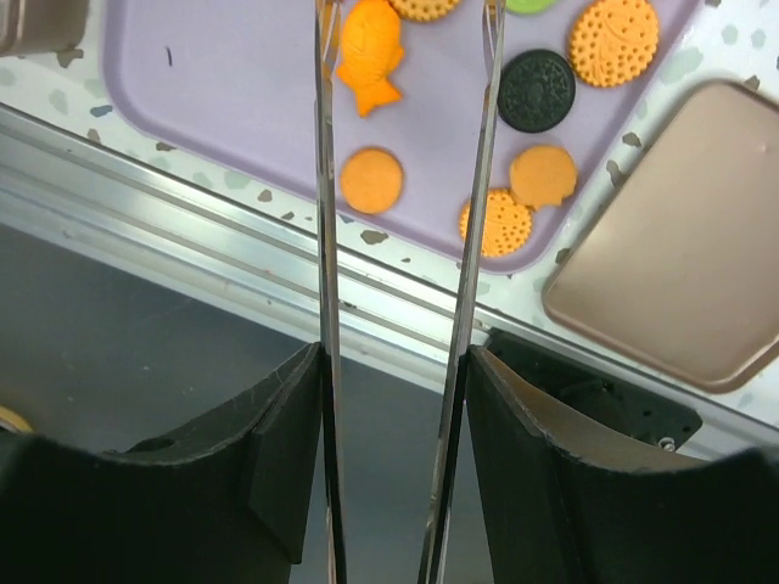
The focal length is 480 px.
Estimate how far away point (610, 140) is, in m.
0.292
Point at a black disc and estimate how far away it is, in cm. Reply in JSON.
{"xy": [536, 88], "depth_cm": 27.5}
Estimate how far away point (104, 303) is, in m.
0.384
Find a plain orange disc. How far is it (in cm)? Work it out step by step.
Position in the image: (369, 180)
Edge pixels: (372, 147), (372, 214)
Apparent size = 214 - 147 = 67 px
Real size ≈ 4.3 cm
Distance = focal length · real size / apparent size = 480 · 4.3 / 67 = 30.8 cm
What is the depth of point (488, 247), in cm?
32.9
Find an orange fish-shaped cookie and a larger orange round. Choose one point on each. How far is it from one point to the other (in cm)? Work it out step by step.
Orange fish-shaped cookie: pixel (369, 55), depth ≈ 27.1 cm
Larger orange round: pixel (614, 38), depth ≈ 26.2 cm
Offset in the image plane ≈ 13.6 cm
Depth offset = 27.1 - 26.2 = 0.9 cm
Straight-line distance = √(offset in the image plane² + depth offset²) = √(13.6² + 0.9²) = 13.6 cm
